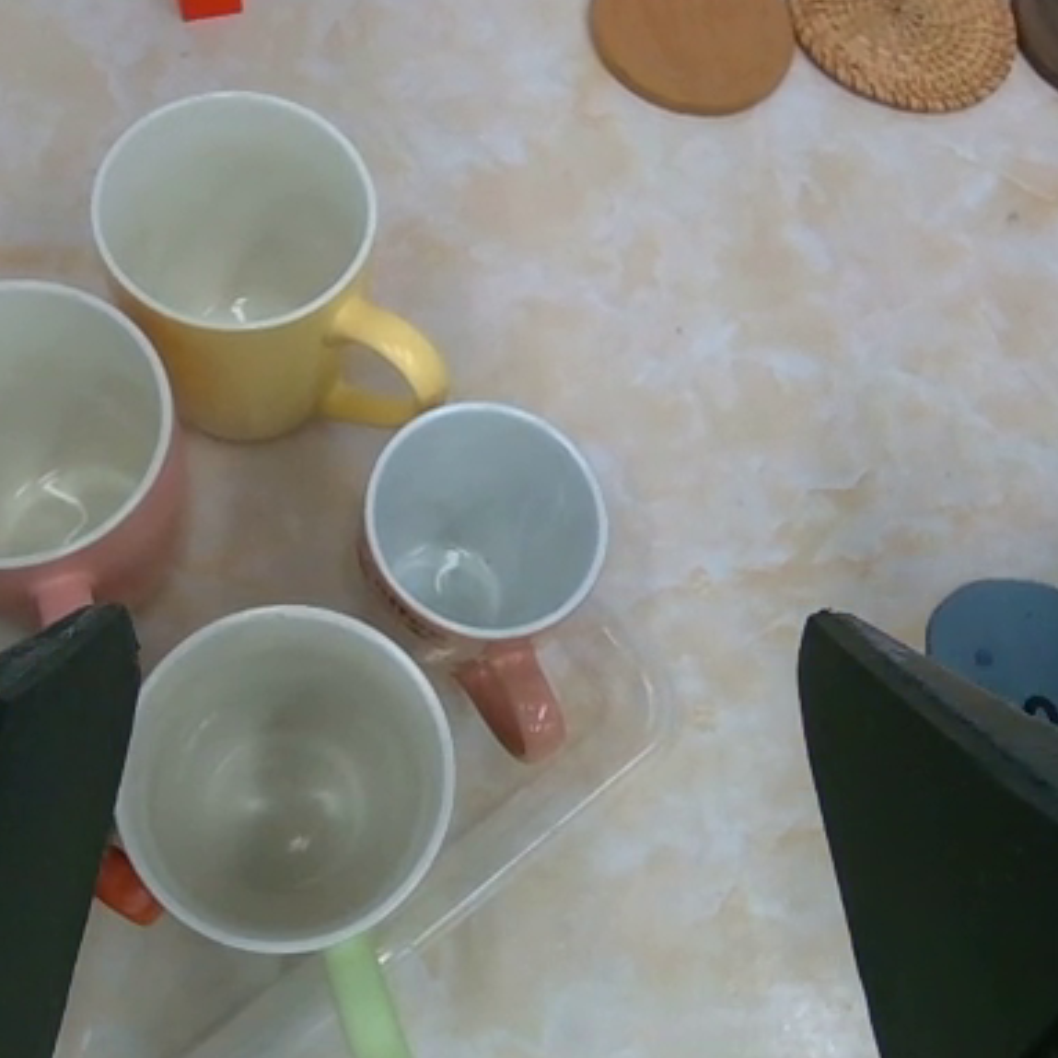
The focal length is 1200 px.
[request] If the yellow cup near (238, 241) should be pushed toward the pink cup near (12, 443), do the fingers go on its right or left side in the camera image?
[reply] Right.
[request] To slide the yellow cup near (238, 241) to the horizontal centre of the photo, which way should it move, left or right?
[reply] Right.
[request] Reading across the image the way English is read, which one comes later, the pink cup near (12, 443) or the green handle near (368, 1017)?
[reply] The green handle.
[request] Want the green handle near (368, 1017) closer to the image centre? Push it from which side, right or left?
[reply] Left.
